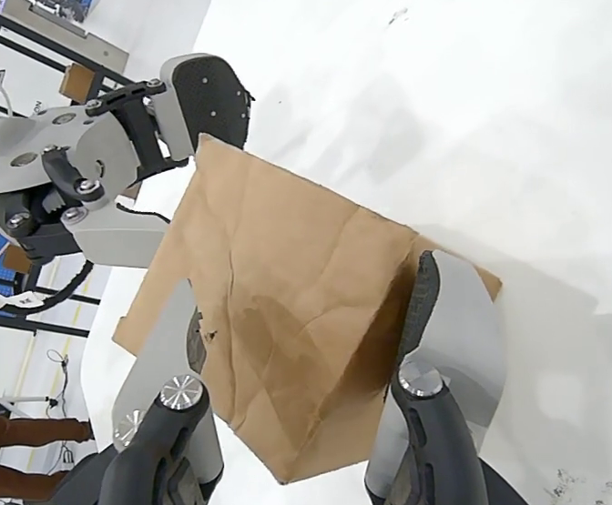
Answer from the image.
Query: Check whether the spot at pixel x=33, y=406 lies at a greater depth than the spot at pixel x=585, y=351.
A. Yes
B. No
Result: A.
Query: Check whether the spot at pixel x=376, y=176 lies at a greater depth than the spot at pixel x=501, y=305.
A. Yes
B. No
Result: A.
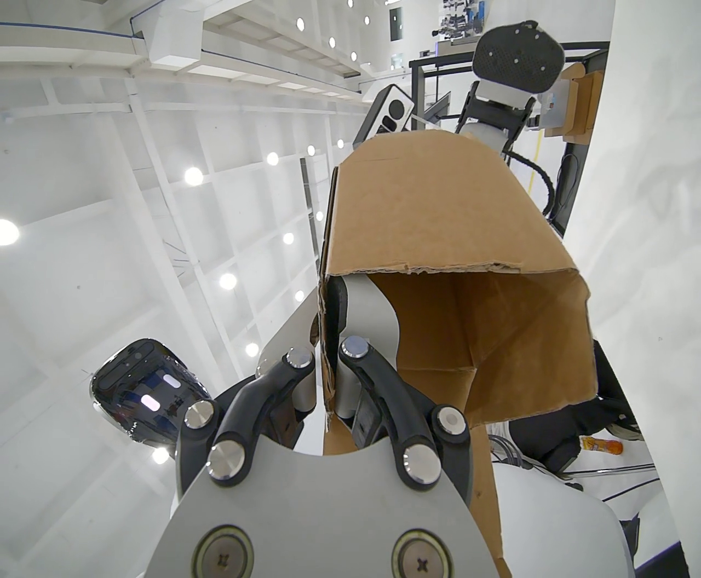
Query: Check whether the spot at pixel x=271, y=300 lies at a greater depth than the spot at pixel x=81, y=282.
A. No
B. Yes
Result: B.
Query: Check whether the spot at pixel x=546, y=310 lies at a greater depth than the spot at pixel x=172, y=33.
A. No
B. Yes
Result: A.
